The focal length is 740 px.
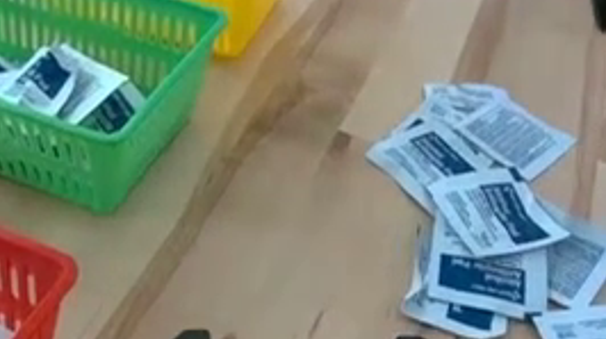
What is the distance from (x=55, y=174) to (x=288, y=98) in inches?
5.67

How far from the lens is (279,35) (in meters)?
0.459

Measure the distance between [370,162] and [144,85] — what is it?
0.125 m

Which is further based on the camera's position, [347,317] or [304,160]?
[304,160]

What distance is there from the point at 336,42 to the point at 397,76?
4.7cm

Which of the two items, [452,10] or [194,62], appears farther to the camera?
[452,10]

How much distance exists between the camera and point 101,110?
1.122 ft

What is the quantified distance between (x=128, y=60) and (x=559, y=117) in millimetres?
240

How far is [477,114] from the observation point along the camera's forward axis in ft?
1.370

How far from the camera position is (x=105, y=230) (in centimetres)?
32.0

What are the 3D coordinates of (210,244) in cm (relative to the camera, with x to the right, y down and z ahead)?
(-4.1, 3.3, 32.1)

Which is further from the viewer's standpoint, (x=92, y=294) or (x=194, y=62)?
(x=194, y=62)

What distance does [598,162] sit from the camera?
1.323 ft

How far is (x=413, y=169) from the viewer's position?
0.374m

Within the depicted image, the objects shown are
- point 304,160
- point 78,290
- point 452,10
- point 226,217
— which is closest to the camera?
point 78,290

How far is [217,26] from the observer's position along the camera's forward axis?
0.350 metres

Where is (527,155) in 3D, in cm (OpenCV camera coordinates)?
(11.6, -0.6, 39.7)

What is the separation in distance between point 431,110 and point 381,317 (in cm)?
14.9

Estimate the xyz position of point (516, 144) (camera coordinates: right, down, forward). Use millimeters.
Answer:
(111, -12, 401)

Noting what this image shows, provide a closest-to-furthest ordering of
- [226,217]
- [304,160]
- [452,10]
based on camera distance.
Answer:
1. [226,217]
2. [304,160]
3. [452,10]

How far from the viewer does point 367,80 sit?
43.3 cm

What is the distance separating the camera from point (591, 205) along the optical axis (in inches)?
14.77

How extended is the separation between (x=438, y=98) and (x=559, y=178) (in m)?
0.080
